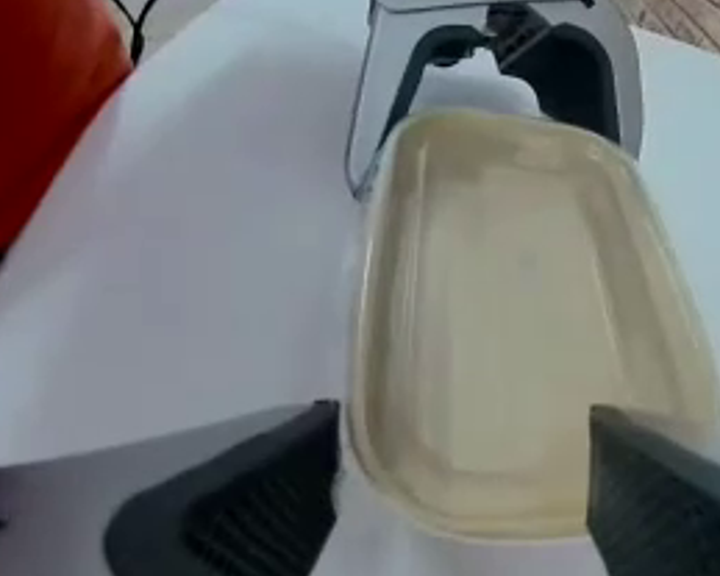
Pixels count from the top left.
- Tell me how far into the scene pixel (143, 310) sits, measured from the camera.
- 17.8 cm.
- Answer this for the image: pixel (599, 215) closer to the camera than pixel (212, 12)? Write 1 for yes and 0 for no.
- 1
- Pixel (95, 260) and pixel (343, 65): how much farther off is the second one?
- 8.4 cm.
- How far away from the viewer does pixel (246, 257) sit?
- 19.3 cm.
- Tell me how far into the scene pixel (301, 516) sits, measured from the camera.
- 9.0 cm.
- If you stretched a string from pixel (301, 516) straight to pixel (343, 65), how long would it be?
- 27.3 cm.
